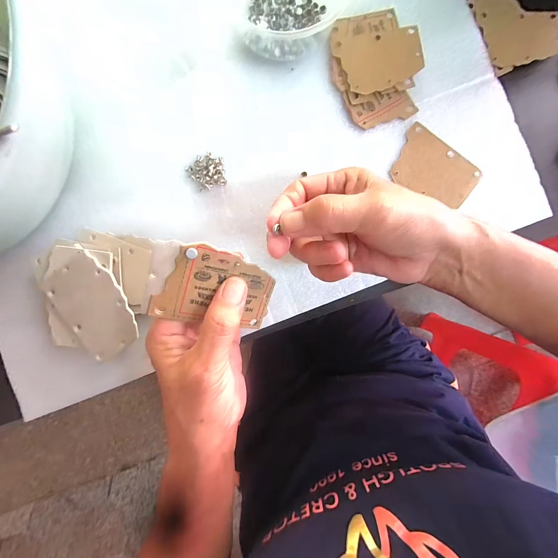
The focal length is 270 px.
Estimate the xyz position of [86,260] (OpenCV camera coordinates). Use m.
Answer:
(-0.161, -0.015, 0.225)

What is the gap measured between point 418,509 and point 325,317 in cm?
23.3

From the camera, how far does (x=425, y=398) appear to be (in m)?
0.331

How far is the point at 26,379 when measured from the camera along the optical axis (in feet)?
0.814

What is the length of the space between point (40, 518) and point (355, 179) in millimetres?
1559

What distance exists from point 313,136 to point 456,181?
0.137 metres

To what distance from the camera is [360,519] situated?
19.3 cm

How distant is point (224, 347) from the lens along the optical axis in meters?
0.171

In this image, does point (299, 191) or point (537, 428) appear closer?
point (299, 191)

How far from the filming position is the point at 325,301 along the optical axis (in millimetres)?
245

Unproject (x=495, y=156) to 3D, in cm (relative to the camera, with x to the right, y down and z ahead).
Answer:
(19.8, -11.2, 24.7)

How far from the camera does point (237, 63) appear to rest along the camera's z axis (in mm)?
244

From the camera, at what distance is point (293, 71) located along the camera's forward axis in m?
0.253

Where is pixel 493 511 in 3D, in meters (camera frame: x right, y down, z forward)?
(0.132, 0.143, 0.166)

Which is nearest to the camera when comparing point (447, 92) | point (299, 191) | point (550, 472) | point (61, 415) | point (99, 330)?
point (299, 191)

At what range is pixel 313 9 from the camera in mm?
251

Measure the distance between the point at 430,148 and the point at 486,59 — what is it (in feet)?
0.342

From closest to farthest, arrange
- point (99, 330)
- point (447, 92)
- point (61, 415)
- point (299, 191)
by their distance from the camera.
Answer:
point (299, 191)
point (99, 330)
point (447, 92)
point (61, 415)

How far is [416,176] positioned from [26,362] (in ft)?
1.302

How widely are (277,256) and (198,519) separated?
0.208m

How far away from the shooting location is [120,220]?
0.246 meters

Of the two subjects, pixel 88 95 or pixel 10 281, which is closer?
pixel 88 95

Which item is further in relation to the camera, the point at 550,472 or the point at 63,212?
the point at 550,472
